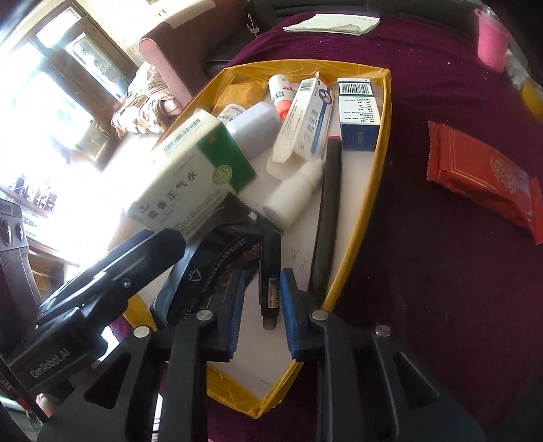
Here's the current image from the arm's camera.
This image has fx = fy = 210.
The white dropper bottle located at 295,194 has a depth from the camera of 0.15 m.
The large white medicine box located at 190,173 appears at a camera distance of 0.14 m.
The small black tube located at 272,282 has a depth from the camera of 0.12 m.
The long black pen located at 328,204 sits 0.14 m from the camera.
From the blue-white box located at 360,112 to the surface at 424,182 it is 0.08 m.
